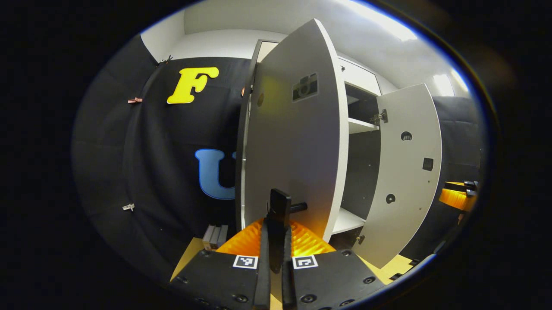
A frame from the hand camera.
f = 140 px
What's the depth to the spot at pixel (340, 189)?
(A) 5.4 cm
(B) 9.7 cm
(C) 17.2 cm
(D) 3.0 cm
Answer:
(B) 9.7 cm
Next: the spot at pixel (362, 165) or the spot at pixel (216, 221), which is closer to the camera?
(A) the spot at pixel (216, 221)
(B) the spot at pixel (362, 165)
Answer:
(B) the spot at pixel (362, 165)
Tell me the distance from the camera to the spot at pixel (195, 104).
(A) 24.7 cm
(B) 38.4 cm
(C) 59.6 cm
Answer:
(A) 24.7 cm
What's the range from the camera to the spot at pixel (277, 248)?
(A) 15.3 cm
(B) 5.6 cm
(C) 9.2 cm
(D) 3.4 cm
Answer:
(C) 9.2 cm
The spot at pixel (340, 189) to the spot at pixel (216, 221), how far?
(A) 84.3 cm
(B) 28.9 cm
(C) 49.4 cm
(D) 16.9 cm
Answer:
(B) 28.9 cm
